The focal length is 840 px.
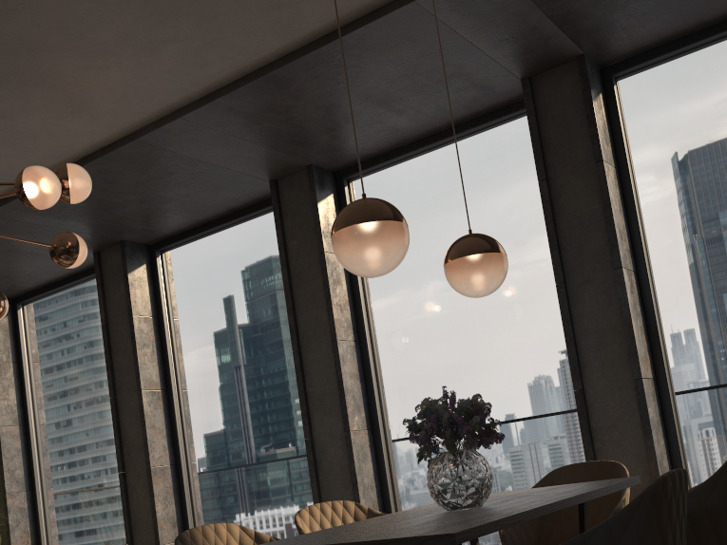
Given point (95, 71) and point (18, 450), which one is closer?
point (95, 71)

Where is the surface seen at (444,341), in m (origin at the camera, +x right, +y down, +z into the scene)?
(0.52, 0.44, 5.36)

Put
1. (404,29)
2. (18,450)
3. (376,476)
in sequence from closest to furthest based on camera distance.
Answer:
(404,29) → (376,476) → (18,450)

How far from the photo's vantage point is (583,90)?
4.72 m

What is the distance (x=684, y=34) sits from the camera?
4.69 m

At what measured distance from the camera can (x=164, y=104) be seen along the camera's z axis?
4751 mm

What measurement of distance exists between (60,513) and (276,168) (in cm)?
391

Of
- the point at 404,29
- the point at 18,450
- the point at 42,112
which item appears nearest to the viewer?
the point at 404,29

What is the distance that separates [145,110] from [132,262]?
2247 mm

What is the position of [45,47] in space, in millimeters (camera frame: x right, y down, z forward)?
(-1451, -1012, 4044)

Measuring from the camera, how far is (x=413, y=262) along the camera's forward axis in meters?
5.56

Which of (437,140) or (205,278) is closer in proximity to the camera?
(437,140)

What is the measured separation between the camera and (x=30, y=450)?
301 inches

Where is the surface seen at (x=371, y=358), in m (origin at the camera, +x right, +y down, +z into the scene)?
(0.05, 0.58, 5.65)

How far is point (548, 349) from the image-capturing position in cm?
495

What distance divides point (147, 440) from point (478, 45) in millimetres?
3846

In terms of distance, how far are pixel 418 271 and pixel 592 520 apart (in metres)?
2.38

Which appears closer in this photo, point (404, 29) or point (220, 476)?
point (404, 29)

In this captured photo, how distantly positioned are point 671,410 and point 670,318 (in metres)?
0.51

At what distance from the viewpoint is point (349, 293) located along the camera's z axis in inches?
226

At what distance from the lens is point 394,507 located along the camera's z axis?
5429 mm

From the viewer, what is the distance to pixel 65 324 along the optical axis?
7.58 meters

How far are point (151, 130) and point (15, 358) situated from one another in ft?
12.8
